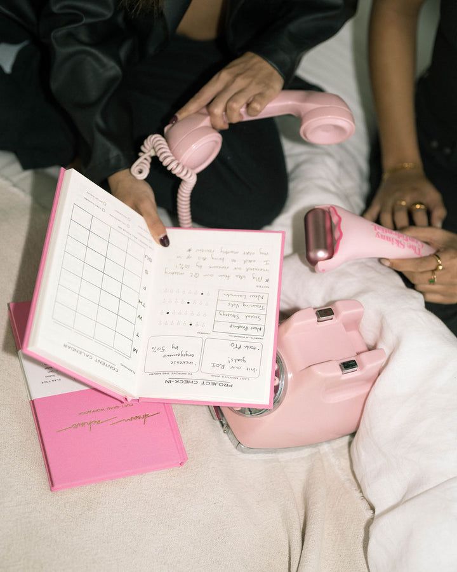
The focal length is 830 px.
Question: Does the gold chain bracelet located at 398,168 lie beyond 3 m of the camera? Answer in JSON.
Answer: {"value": false}

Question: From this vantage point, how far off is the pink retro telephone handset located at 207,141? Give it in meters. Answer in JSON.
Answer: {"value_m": 0.929}

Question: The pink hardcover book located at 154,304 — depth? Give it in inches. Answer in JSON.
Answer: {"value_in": 35.1}

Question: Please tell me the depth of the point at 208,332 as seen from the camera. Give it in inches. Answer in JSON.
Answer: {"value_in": 34.3}

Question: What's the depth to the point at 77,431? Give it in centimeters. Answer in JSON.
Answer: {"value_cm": 87.4}

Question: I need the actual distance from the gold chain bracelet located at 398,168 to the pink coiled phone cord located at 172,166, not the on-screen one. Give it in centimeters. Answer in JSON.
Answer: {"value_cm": 34.7}

